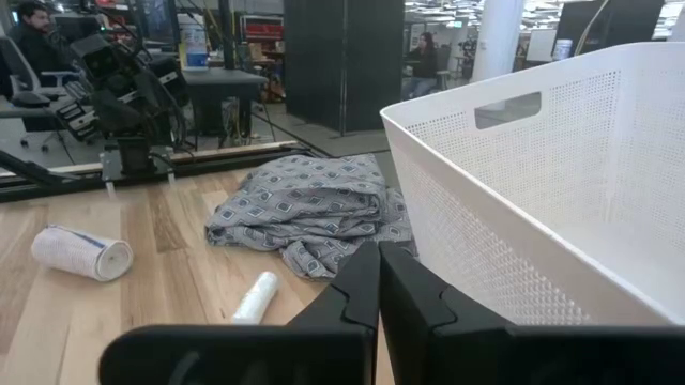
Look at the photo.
sensor-to-point (119, 365) distance: 3.6 cm
distance from camera to point (641, 72): 32.6 cm
point (215, 62) vs point (291, 190) farther: Point (215, 62)
range to point (534, 31): 373.3 cm
